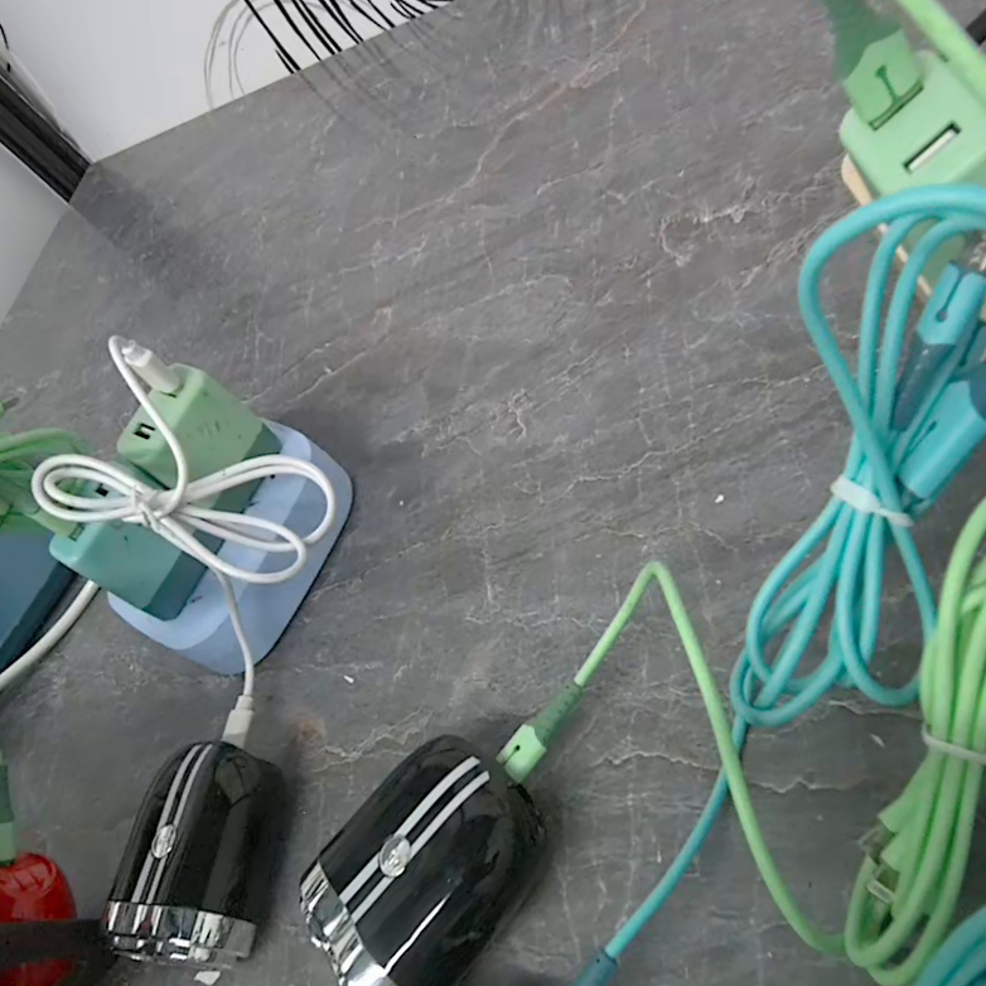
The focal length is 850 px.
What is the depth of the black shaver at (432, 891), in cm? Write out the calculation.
Real size ≈ 5.4 cm
Edge pixels: (345, 824), (491, 936)
Size in pixels = √((491 − 345)² + (936 − 824)²) = 184 px
Depth = focal length × real size ÷ size in pixels = 850 × 5.4 ÷ 184 = 24.9 cm
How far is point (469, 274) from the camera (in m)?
0.391
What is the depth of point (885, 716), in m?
0.219
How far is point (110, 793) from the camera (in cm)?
35.9
